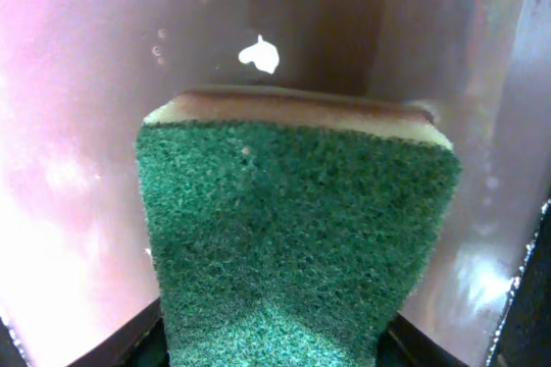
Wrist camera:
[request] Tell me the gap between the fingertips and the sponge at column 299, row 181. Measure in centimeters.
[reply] About 5.3cm
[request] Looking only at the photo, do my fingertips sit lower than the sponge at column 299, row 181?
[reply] Yes
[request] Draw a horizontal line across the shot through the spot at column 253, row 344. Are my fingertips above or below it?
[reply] Above
